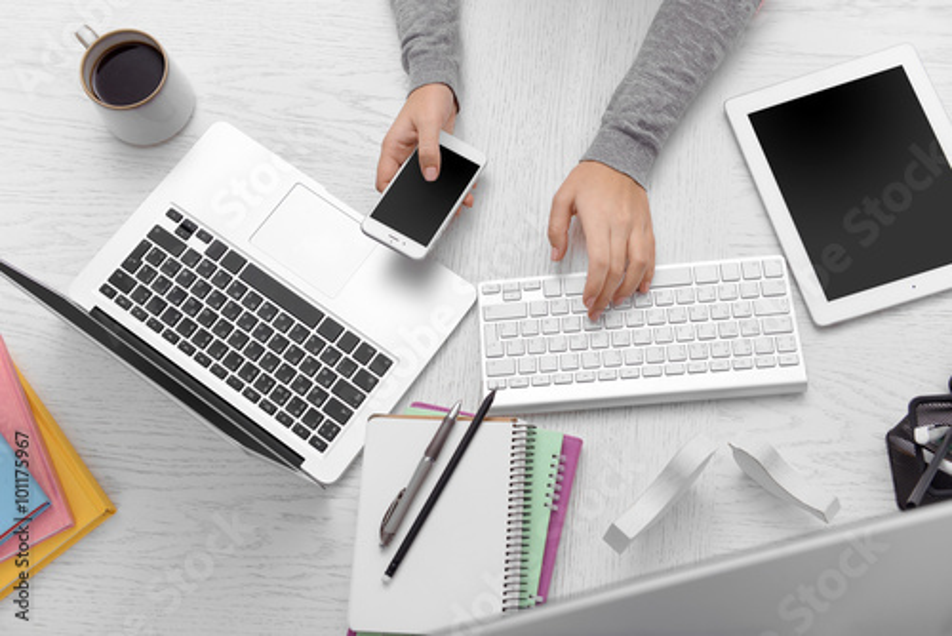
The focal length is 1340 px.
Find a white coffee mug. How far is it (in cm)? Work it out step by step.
Position in the image: (147, 109)
Edge pixels: (82, 27), (174, 134)
Apparent size = √((174 - 82)² + (134 - 27)²) = 141 px
True size ≈ 12.5 cm
Distance = focal length × true size / apparent size = 1340 × 12.5 / 141 = 118.8 cm
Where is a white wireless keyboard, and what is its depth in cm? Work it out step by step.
Position in the image: (640, 337)
Edge pixels: (484, 353), (796, 330)
Apparent size = √((796 - 484)² + (353 - 330)²) = 313 px
True size ≈ 26.8 cm
Distance = focal length × true size / apparent size = 1340 × 26.8 / 313 = 114.7 cm
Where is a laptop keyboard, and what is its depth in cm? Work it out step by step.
Position in the image: (248, 332)
Edge pixels: (134, 252), (358, 404)
Apparent size = √((358 - 134)² + (404 - 252)²) = 271 px
True size ≈ 23.7 cm
Distance = focal length × true size / apparent size = 1340 × 23.7 / 271 = 117.2 cm
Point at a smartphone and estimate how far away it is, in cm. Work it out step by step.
Position in the image: (423, 198)
Edge pixels: (383, 242), (473, 147)
Apparent size = √((473 - 383)² + (242 - 147)²) = 131 px
True size ≈ 11.5 cm
Distance = focal length × true size / apparent size = 1340 × 11.5 / 131 = 117.6 cm
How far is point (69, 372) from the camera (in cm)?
118.9
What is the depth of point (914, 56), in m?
1.171
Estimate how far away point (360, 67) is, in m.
1.237
